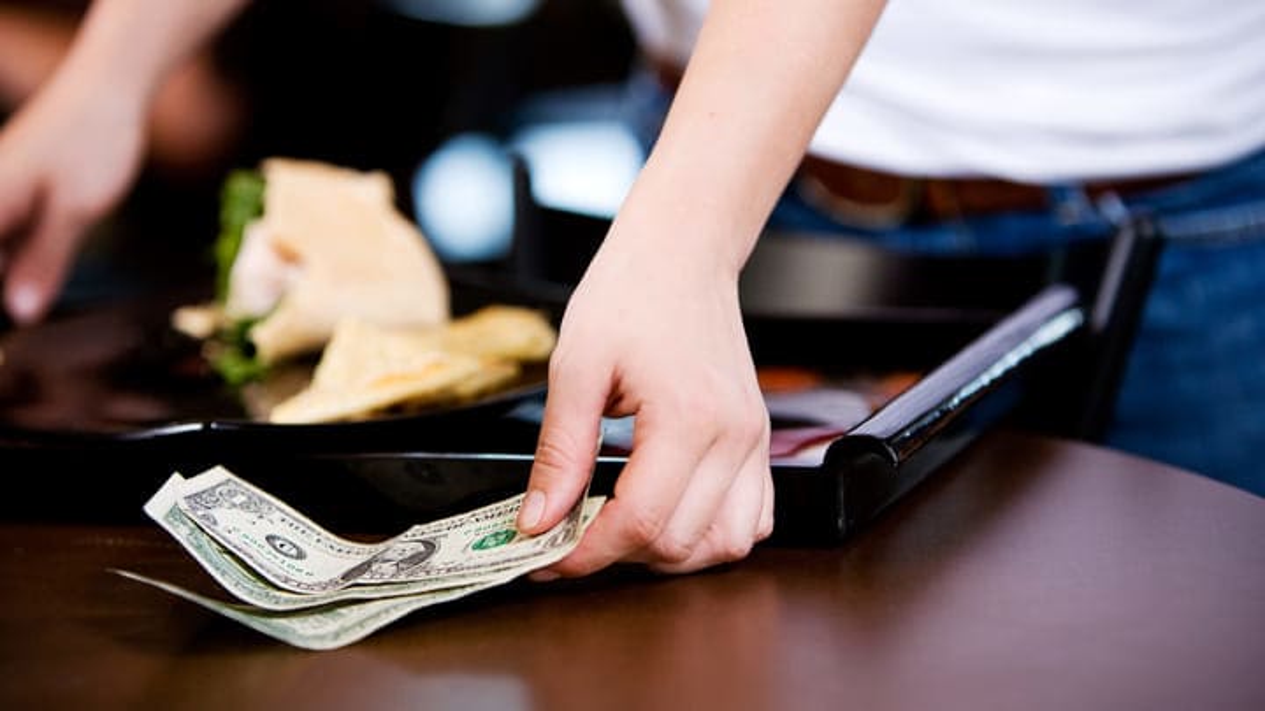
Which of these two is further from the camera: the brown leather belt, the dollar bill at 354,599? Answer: The brown leather belt.
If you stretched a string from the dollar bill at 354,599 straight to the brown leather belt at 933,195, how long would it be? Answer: Roughly 44.7 centimeters.
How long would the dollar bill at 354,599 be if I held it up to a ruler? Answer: Roughly 15.7 centimeters.
